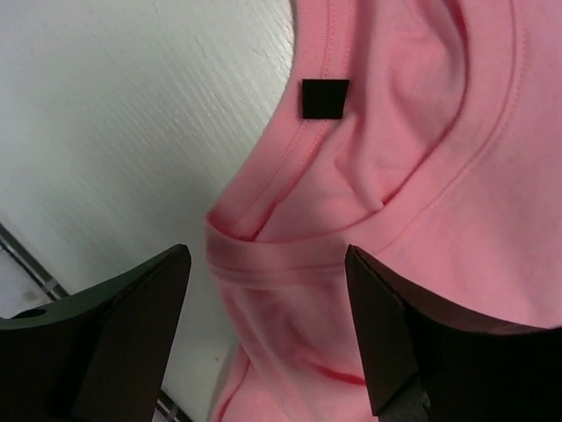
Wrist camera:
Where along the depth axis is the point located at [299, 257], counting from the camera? 15.7 centimetres.
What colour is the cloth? Pink
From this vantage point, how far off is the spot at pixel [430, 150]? 14.8 centimetres.
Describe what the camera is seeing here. A crumpled piece of fabric with stitched hems lies on a smooth, pale surface. Two dark gripper fingers reach in from the bottom of the view, on either side of a folded edge of the cloth. A small black square shows against the fabric near the top.
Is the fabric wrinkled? Yes, it has several folds and creases.
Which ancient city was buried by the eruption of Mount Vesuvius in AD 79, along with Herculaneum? Pompeii
